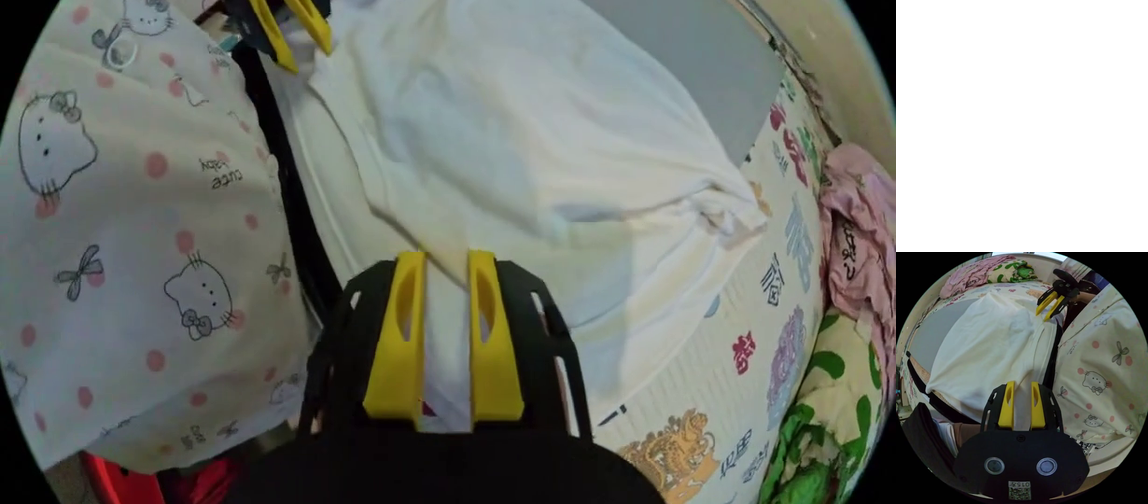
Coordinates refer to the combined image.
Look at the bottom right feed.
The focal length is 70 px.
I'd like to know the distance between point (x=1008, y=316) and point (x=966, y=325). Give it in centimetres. Roughly 20.3 cm in a straight line.
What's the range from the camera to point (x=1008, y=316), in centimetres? Its depth is about 26.4 cm.
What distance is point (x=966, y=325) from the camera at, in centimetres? That's 22.2 cm.
